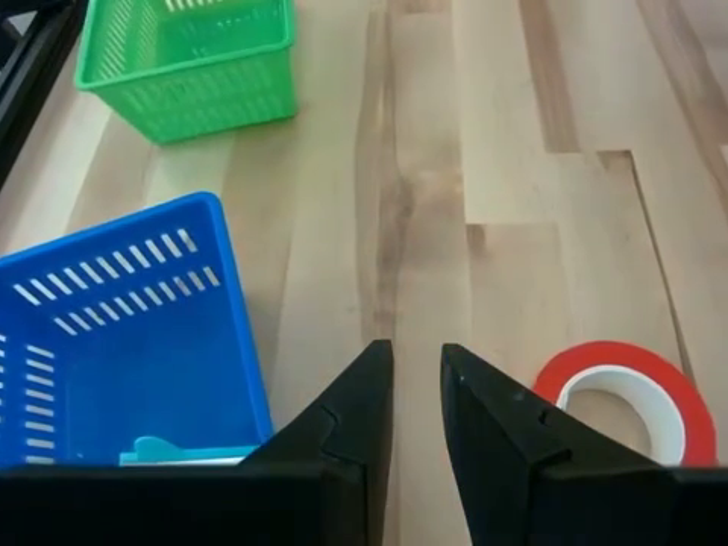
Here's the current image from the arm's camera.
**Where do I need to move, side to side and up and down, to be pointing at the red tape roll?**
For the TCP to aim directly at the red tape roll, the required in-plane correction is 7.8 cm to the right and 3.7 cm down.

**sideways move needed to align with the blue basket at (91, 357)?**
The side offset from the fingertips to the blue basket works out to 14.1 cm to the left.

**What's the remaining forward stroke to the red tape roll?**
Moving straight along its axis, the tool tip reaches the level of the red tape roll after 6.2 cm.

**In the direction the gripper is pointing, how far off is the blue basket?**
Moving straight along its axis, the tool tip reaches the level of the blue basket after 10.5 cm.

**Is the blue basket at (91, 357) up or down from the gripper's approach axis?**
For pointing at the blue basket at (91, 357), the required vertical shift in the tool frame is down.

